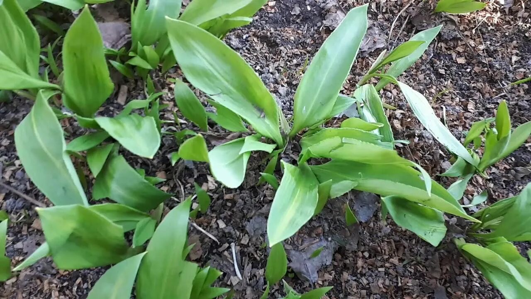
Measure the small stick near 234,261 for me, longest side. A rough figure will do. 4 cm
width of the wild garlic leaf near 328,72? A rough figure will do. 4 cm
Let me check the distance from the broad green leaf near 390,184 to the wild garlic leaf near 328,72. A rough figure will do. 14 cm
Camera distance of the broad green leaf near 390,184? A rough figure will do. 48 cm
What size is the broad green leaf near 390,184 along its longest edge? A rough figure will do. 18 cm
